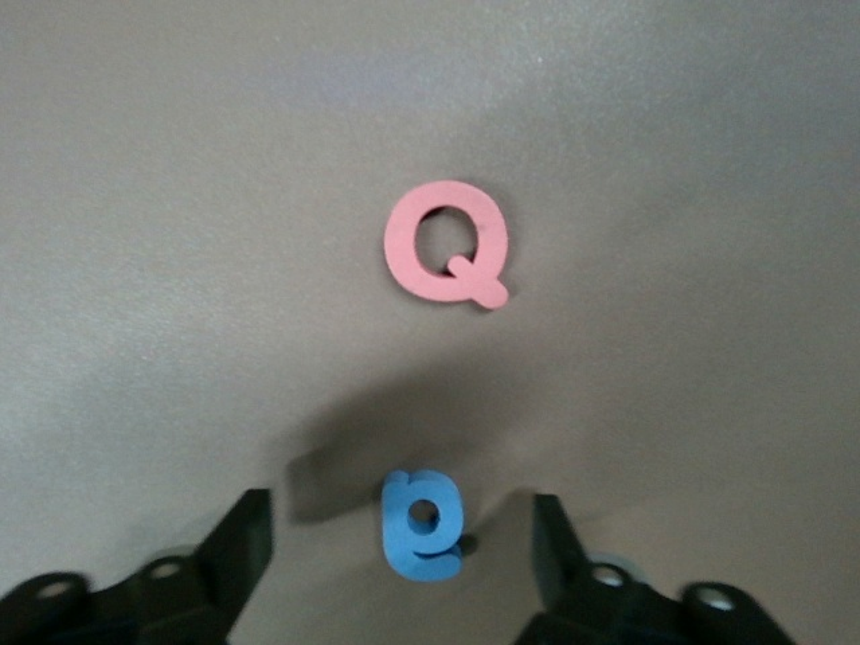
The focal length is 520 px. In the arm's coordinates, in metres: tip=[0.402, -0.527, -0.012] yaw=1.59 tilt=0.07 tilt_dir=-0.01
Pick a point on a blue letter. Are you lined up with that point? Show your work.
Blue letter: at (422, 551)
Spot straight below the gripper: (401, 525)
Offset right in the picture ≈ 0.007 m
Offset up in the picture ≈ -0.003 m
Picture right, in the arm's axes = (cos(yaw), sin(yaw)) = (cos(1.59), sin(1.59)) = (-0.019, 1.000)
Picture up, in the arm's axes = (-sin(yaw), cos(yaw)) = (-1.000, -0.019)
Move = offset right * picture right + offset up * picture up = 0.007 * (-0.019, 1.000) + (-0.003) * (-1.000, -0.019) = (0.003, 0.007) m
Target = tip + move = (0.402, -0.527) + (0.003, 0.007) = (0.405, -0.520) m
Distance to move = sqrt(0.003^2 + 0.007^2) = 0.008 m
Lined up (within 0.02 m)? 0.008 < 0.02, so yes
